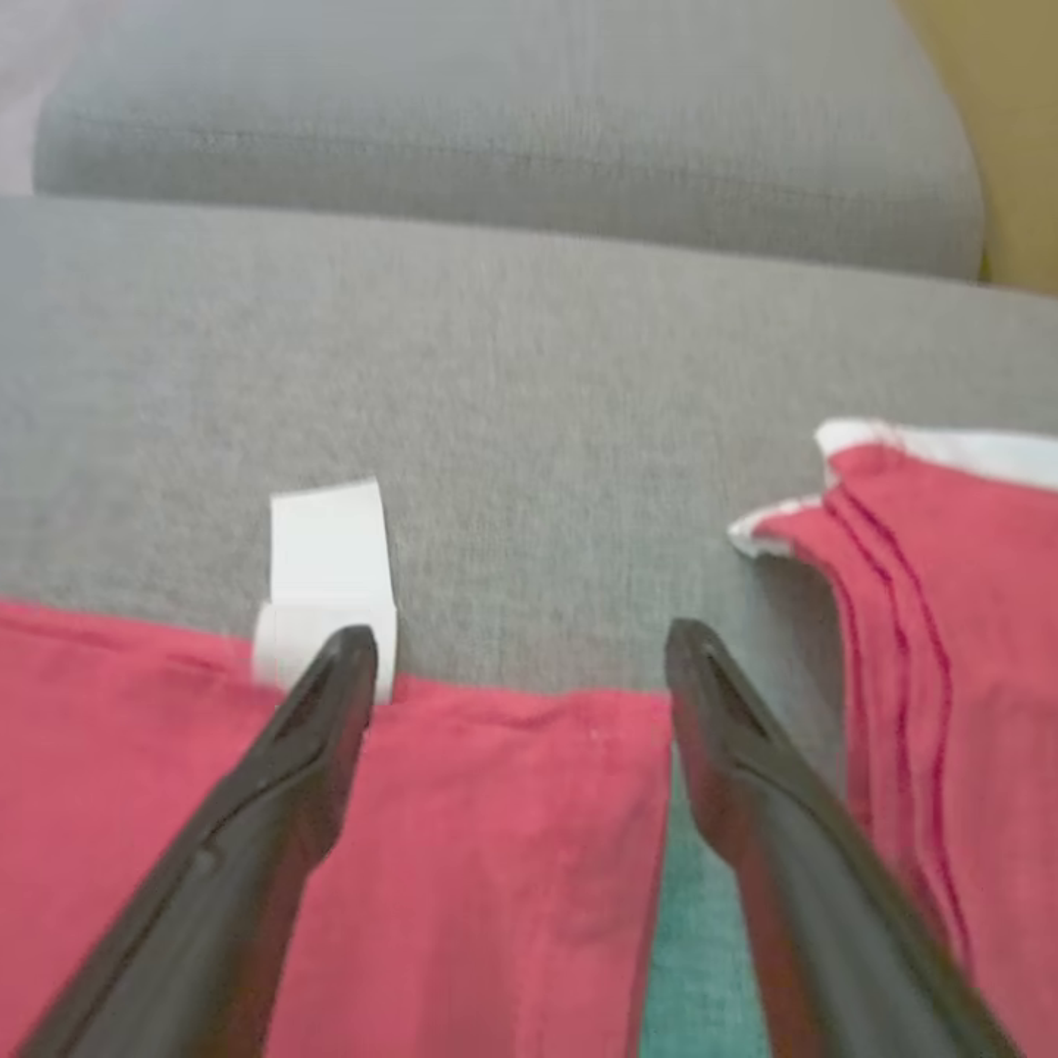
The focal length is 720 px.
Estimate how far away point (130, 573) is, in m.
0.15
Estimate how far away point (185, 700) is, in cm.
13.5
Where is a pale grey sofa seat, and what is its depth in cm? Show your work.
Pixel: (689, 122)
Edge pixels: (78, 59), (966, 143)
Apparent size = √((966 − 78)² + (143 − 59)²) = 892 px
Physical size ≈ 49.2 cm
Depth = focal length × physical size ÷ apparent size = 720 × 49.2 ÷ 892 = 39.7 cm
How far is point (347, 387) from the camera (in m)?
0.20
